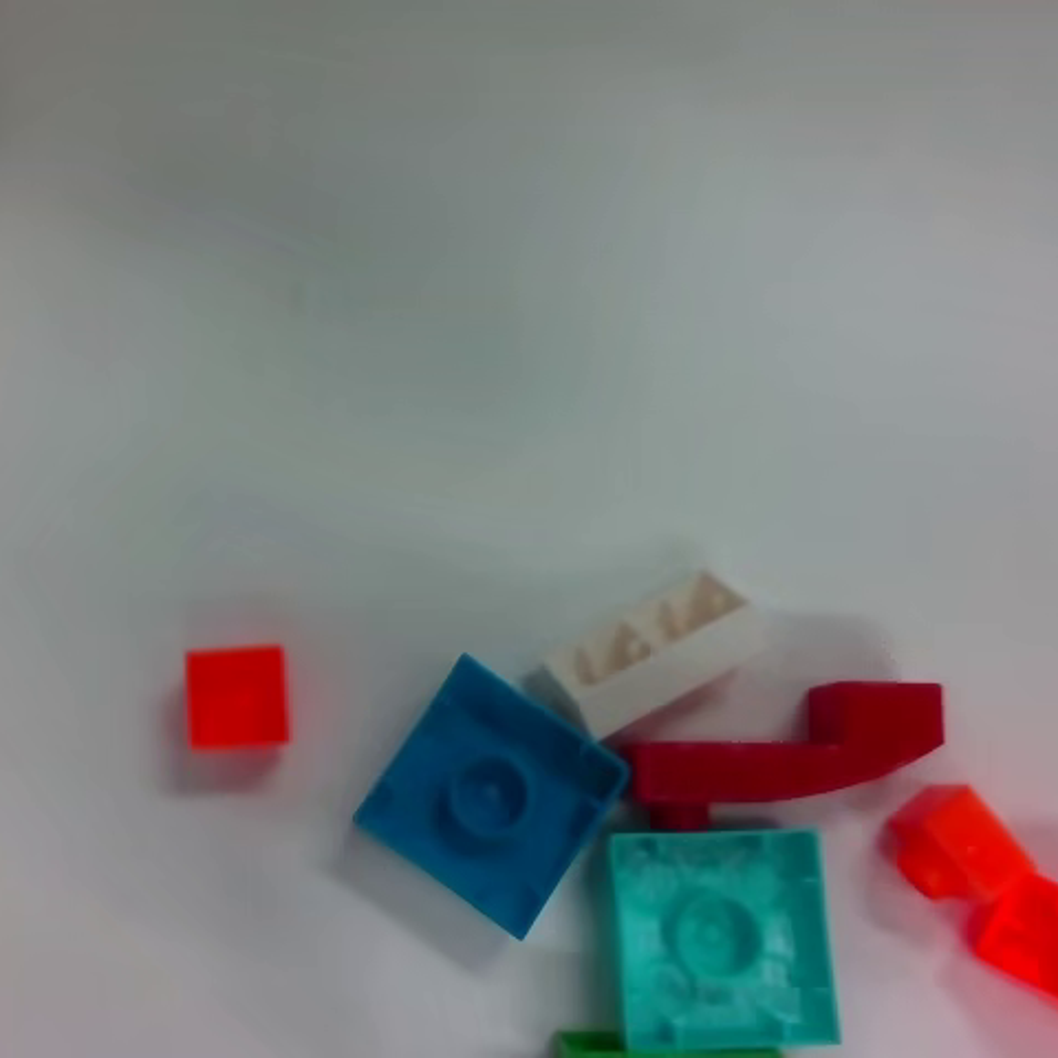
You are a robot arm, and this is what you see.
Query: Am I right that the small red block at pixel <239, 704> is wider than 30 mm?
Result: no
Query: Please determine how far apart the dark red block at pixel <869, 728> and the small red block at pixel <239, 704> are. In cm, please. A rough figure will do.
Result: 10 cm
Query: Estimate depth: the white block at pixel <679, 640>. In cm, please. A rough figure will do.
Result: 21 cm
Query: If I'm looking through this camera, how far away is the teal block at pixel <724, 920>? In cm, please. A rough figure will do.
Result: 21 cm
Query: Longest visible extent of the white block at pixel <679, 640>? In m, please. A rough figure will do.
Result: 0.03 m
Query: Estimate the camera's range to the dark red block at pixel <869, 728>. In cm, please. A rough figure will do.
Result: 20 cm
